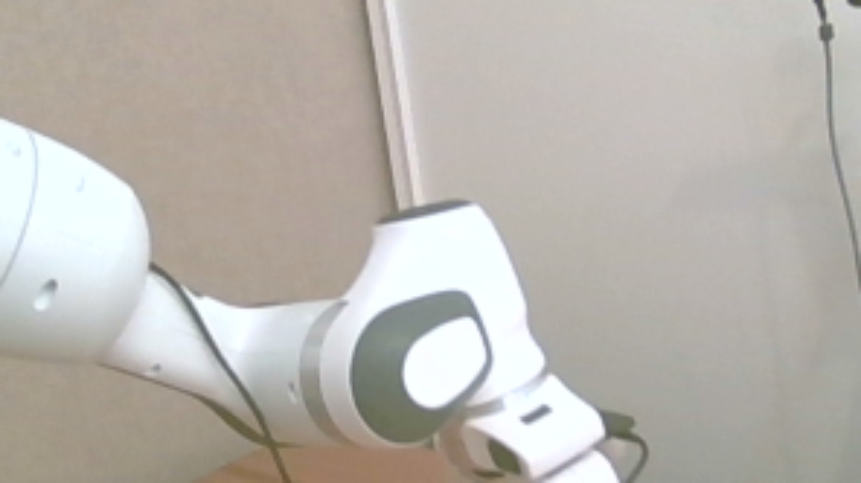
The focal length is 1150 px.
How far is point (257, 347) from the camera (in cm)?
73.0
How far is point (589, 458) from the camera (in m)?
0.738
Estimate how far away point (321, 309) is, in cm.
71.8
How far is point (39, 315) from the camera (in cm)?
51.7
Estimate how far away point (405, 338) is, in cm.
66.9
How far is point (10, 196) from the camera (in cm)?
49.8
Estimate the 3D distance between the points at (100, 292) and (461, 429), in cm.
29.7
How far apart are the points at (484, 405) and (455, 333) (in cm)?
7.9
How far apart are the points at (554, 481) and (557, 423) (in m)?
0.038
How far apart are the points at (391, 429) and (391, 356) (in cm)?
4.4
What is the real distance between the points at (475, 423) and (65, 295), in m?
0.312
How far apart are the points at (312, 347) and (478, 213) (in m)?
0.143
